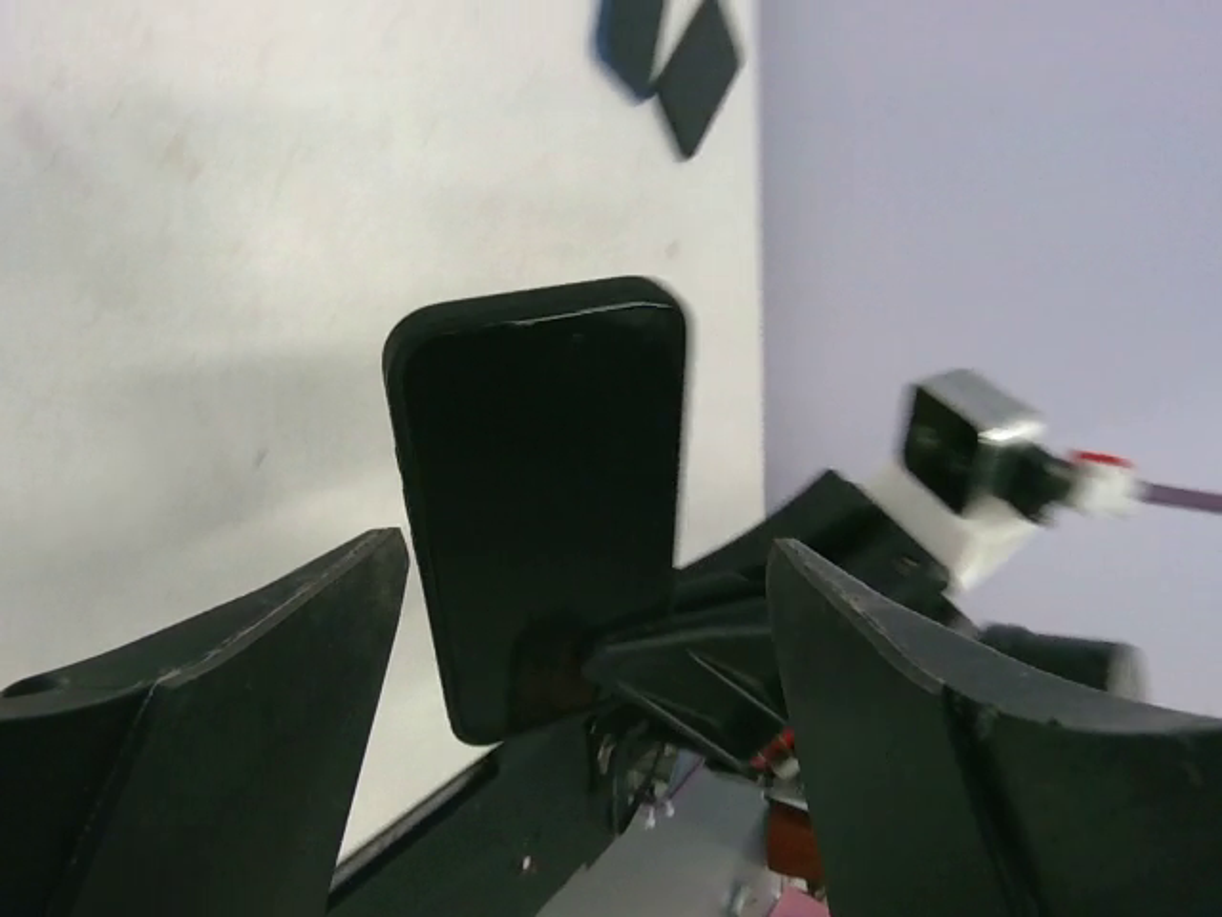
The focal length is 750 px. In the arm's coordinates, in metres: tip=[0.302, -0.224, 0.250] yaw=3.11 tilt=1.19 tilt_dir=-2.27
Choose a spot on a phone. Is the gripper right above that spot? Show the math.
Phone: at (537, 400)
Where the gripper would land: (74, 484)
Offset right in the picture ≈ 0.017 m
Offset up in the picture ≈ 0.031 m
Picture right, in the arm's axes = (cos(yaw), sin(yaw)) = (cos(3.11), sin(3.11)) = (-1.000, 0.032)
Picture up, in the arm's axes = (-sin(yaw), cos(yaw)) = (-0.032, -1.000)
Move = offset right × picture right + offset up × picture up = 0.017 × (-1.000, 0.032) + 0.031 × (-0.032, -1.000) = (-0.018, -0.030) m
Target = tip + move = (0.302, -0.224) + (-0.018, -0.030) = (0.284, -0.254) m
Distance to move = √((-0.018)² + (-0.030)²) = 0.035 m
Lined up (within 0.02 m)? 0.035 ≥ 0.02, so no
